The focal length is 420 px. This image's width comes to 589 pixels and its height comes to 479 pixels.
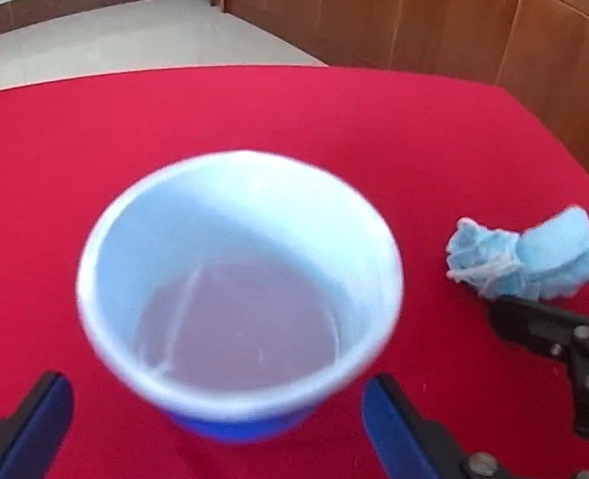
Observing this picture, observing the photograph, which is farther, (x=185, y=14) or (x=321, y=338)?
(x=185, y=14)

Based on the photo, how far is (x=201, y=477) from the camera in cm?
10.7

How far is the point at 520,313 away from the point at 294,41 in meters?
1.71

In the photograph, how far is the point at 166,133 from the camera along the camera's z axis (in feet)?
0.76

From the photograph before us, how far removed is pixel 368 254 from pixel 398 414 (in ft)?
0.15

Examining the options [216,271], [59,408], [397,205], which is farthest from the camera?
[397,205]

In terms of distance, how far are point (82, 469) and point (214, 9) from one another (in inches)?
92.12

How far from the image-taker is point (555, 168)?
274 millimetres

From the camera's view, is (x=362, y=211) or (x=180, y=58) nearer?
(x=362, y=211)

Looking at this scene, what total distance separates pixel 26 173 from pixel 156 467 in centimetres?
17.7

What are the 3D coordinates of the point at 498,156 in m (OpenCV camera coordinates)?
(0.146, -0.059, 0.265)

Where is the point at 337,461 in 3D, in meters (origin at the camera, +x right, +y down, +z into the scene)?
(0.016, 0.068, 0.116)

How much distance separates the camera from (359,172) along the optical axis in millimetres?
224

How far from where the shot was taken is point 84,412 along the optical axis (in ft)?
0.37

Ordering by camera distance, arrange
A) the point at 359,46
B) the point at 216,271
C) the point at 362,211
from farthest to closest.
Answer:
1. the point at 359,46
2. the point at 216,271
3. the point at 362,211

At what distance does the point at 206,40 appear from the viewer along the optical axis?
164.7 centimetres

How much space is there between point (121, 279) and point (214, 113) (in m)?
0.17

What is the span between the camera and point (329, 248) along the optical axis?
131mm

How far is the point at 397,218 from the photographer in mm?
200

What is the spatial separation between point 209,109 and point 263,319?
17.0 cm

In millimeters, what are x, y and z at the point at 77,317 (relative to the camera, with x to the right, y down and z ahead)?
(-80, 29, 138)

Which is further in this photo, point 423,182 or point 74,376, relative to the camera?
point 423,182

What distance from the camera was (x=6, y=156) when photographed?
0.20 m
